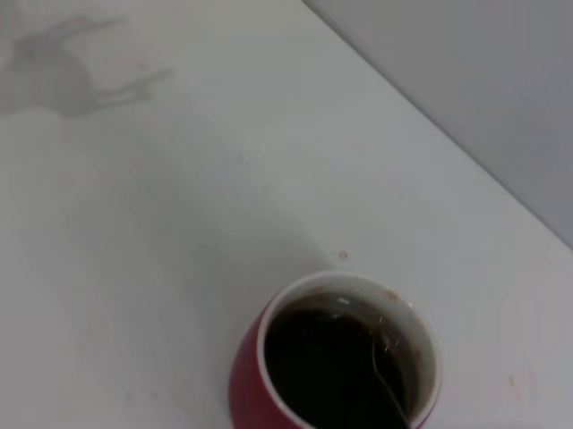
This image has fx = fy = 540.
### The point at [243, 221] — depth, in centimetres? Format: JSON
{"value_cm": 35.6}

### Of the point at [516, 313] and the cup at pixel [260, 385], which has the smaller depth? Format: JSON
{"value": "cup at pixel [260, 385]"}

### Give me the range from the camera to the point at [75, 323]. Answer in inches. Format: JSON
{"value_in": 11.8}

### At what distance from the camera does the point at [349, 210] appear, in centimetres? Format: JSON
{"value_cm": 37.8}

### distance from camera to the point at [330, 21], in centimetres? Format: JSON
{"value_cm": 48.1}

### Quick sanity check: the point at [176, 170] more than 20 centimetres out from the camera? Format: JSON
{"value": true}

